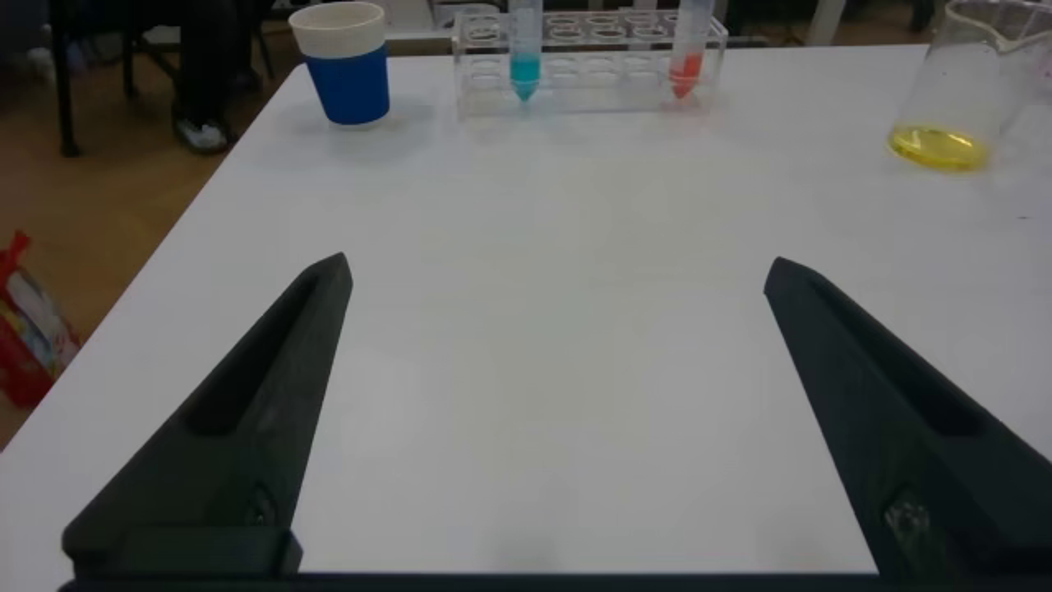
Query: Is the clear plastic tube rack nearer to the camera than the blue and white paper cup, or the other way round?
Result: the blue and white paper cup
